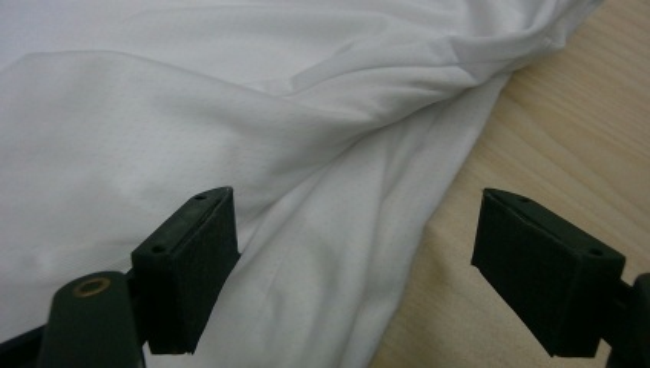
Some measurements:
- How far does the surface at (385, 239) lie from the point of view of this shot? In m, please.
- Approximately 0.101 m.
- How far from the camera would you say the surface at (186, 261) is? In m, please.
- That's 0.066 m.
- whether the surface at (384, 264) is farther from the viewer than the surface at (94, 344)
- Yes
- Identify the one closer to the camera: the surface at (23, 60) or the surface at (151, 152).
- The surface at (151, 152), by the look of it.
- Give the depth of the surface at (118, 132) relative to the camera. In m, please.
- About 0.111 m.
